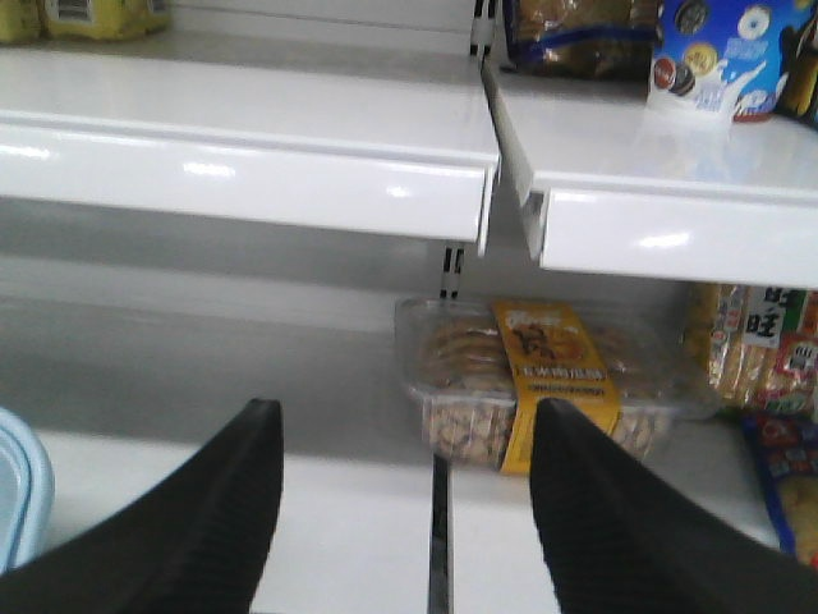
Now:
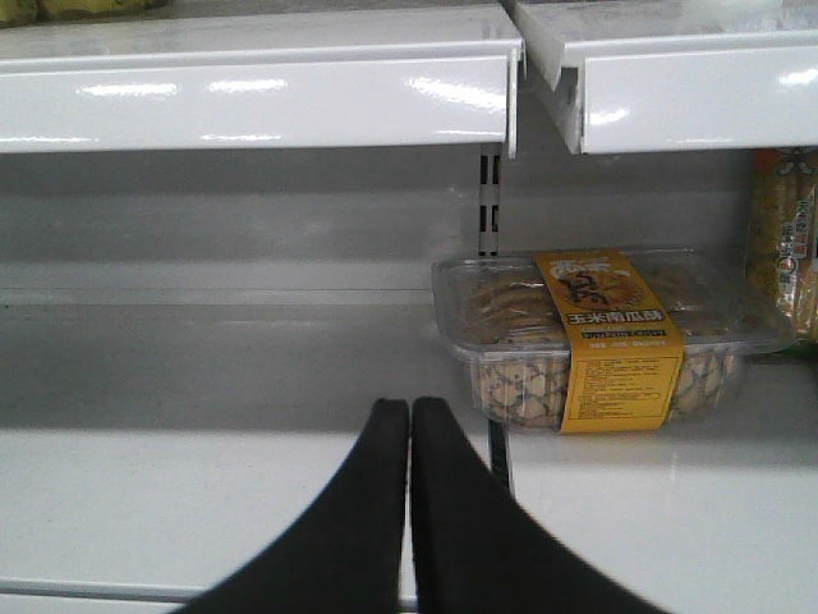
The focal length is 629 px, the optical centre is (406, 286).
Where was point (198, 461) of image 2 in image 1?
[153, 475]
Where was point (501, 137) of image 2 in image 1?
[472, 239]
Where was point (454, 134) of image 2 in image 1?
[432, 231]
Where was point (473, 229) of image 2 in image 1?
[437, 269]
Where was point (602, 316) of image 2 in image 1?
[549, 371]
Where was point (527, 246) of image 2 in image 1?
[486, 288]
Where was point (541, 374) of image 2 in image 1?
[487, 417]
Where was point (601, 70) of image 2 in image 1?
[562, 201]
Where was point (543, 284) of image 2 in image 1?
[498, 333]
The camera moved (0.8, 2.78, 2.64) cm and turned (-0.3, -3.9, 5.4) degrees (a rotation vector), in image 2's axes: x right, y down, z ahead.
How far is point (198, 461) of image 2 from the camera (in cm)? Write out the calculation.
Match in image 1: (153, 475)
Lens distortion: small
Corrected for the turn = (153, 475) rotated by (0.3, 3.9, -5.4) degrees = (220, 487)
Shift in y = 487 - 461 = 26 px
Pixels from centre = 487 - 286 = 201 px
Depth = (focal length * move down - pixels from centre * move ahead) / shift = (629 * 2.78 - 201 * 2.64) / 26 = (1748.62 - 530.64) / 26 = 1217.98 / 26 = 46.8 cm
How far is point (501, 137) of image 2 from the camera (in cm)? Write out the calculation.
Match in image 1: (472, 239)
Lens distortion: small
Corrected for the turn = (472, 239) rotated by (0.3, 3.9, -5.4) degrees = (511, 227)
Shift in y = 227 - 137 = 90 px
Pixels from centre = 227 - 286 = -59 px
Depth = (focal length * move down - pixels from centre * move ahead) / shift = (629 * 2.78 - (-59) * 2.64) / 90 = (1748.62 - (-155.76)) / 90 = 1904.38 / 90 = 21.2 cm
